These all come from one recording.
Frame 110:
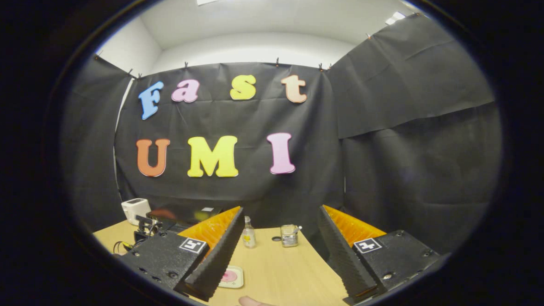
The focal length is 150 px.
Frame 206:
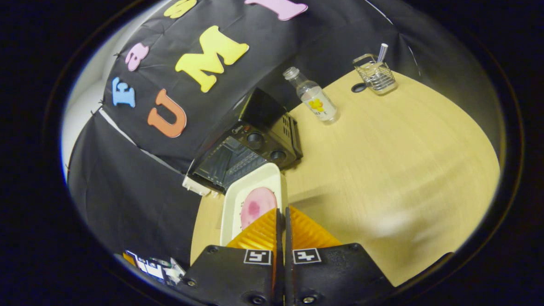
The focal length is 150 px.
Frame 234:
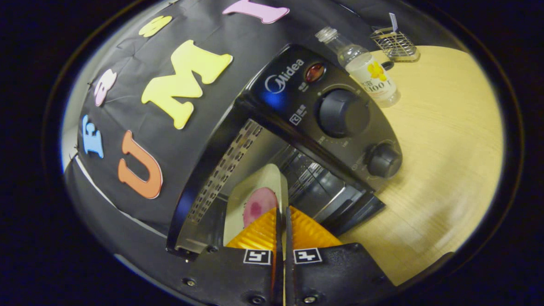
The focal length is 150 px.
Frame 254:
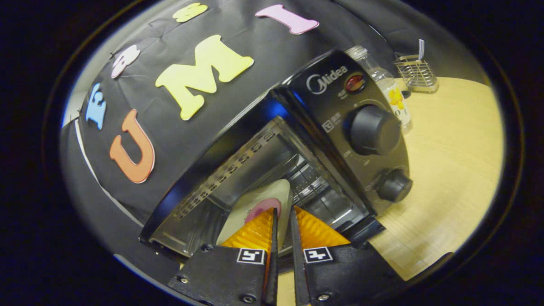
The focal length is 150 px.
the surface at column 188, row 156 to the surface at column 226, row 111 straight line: 9.0 inches
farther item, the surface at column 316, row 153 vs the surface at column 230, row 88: the surface at column 230, row 88
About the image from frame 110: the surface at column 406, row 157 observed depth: 19.9 inches
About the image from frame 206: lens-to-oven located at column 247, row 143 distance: 13.0 inches
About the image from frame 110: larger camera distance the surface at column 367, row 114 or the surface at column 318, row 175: the surface at column 318, row 175
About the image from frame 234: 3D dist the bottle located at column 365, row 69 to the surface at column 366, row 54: 1.3 inches
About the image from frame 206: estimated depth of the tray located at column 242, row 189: 9.8 inches
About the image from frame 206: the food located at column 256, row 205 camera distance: 7.3 inches
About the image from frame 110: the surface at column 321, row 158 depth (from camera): 39.5 inches
